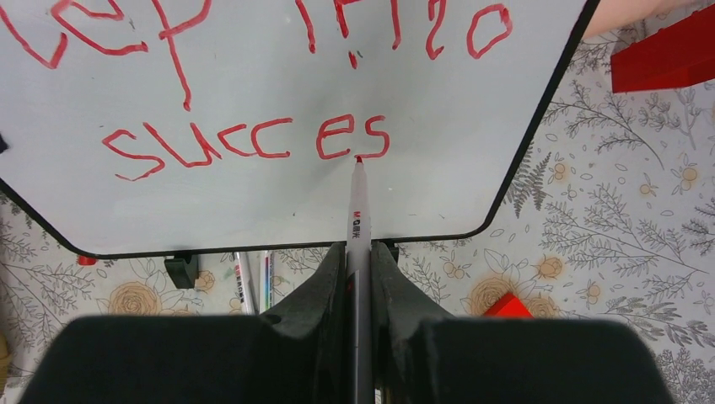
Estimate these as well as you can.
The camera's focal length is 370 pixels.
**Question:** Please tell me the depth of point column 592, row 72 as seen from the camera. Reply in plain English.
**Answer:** Point column 592, row 72 lies at roughly 30.2 centimetres from the camera.

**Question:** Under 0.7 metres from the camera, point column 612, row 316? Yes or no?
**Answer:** yes

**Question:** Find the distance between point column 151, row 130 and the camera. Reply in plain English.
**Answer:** Point column 151, row 130 appears at a camera distance of 17.8 centimetres.

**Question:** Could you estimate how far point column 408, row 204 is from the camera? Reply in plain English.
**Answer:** From the viewpoint of this photo, point column 408, row 204 is 24.3 centimetres away.

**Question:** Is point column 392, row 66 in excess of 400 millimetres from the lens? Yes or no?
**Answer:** no

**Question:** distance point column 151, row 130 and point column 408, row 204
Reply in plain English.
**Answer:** Taking depth into account, point column 151, row 130 and point column 408, row 204 are 15.4 centimetres apart.

